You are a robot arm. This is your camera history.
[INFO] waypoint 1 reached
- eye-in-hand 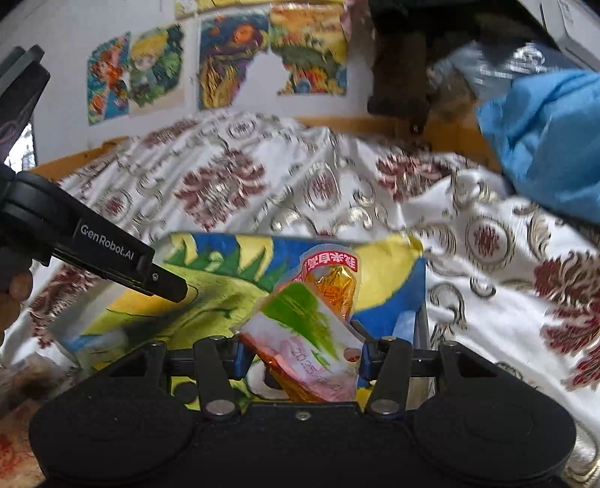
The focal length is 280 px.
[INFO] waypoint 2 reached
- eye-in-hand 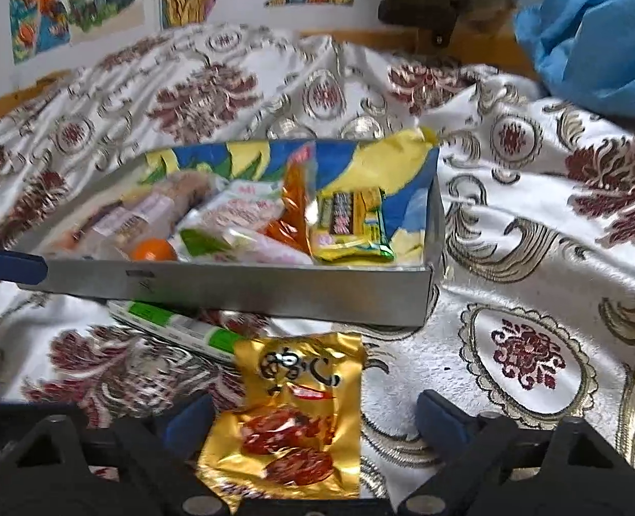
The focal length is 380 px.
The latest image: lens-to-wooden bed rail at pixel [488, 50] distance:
23.2 inches
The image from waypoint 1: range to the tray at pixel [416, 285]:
9.5 inches
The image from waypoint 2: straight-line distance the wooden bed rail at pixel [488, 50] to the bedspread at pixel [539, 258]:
23.6 inches
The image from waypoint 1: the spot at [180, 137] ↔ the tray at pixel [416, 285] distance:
22.7 inches
